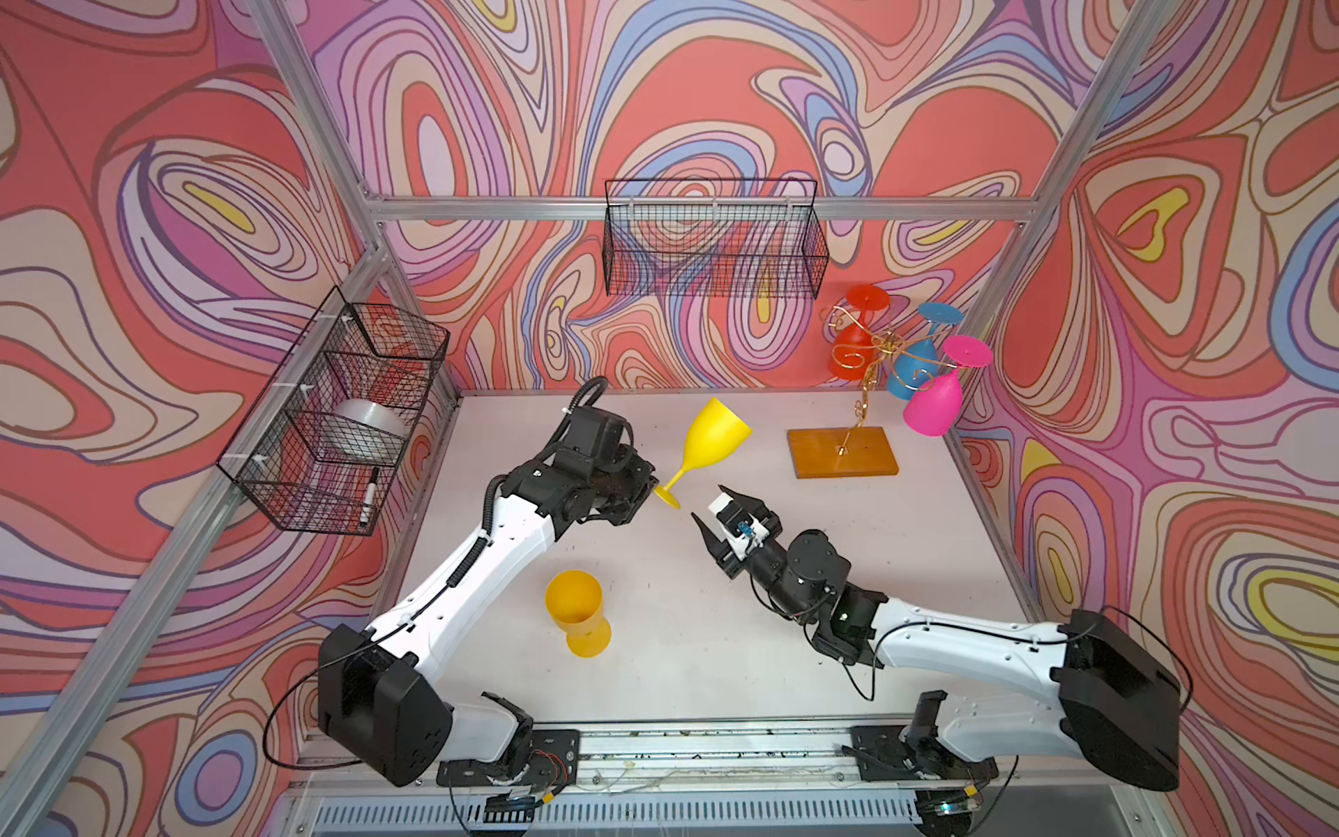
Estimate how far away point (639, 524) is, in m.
0.728
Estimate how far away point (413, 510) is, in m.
1.076
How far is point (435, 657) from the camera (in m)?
0.423
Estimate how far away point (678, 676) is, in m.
0.823
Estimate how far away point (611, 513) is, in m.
0.718
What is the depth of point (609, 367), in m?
1.226
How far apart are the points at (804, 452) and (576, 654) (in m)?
0.614
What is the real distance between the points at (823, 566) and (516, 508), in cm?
33.8
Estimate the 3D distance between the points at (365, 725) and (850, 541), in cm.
83.7
